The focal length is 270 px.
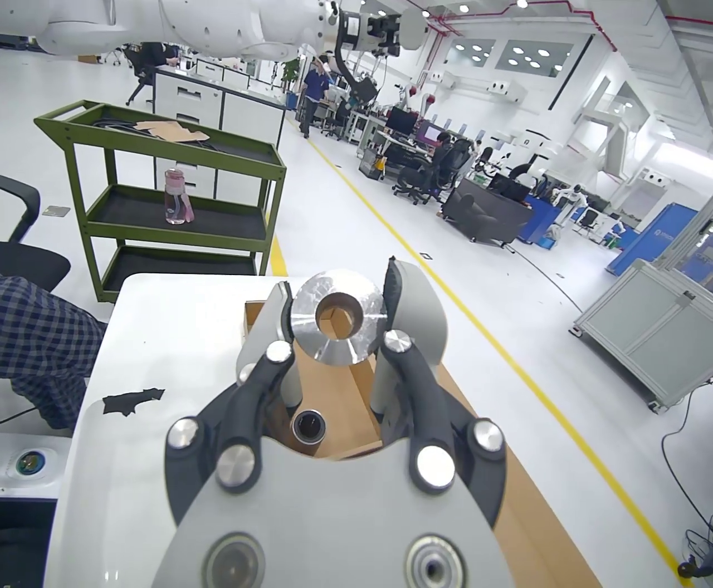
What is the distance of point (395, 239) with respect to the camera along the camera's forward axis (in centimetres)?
259.6

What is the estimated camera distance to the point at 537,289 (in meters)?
2.70

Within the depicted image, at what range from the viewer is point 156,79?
131.5cm

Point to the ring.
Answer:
(334, 348)

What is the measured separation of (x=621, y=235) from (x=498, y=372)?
536.3 centimetres

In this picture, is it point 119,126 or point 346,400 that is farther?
point 119,126

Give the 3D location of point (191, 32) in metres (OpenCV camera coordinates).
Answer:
(-0.244, -0.388, 0.380)

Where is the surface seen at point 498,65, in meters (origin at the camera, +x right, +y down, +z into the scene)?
(2.987, -4.320, 4.967)

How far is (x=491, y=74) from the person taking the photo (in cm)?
507.7

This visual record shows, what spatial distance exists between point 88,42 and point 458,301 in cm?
215.3

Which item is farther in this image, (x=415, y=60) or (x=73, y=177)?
(x=415, y=60)

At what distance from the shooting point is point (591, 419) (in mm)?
1466

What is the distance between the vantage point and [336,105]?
205.15 inches

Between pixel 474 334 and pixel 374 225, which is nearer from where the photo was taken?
pixel 474 334

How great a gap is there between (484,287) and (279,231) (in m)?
1.84

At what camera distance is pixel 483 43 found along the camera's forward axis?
16.832 ft

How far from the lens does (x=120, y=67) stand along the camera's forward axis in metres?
4.32

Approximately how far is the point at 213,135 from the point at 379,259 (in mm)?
1439
